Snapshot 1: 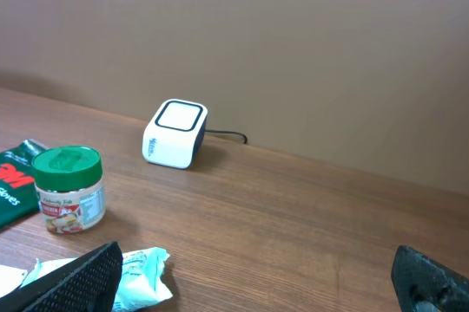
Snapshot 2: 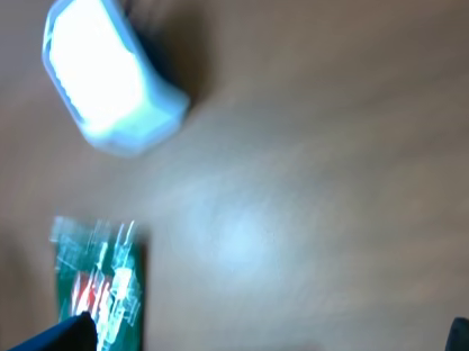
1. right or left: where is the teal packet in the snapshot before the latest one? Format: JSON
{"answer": "left"}
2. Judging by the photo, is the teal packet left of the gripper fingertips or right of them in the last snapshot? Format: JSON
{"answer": "left"}
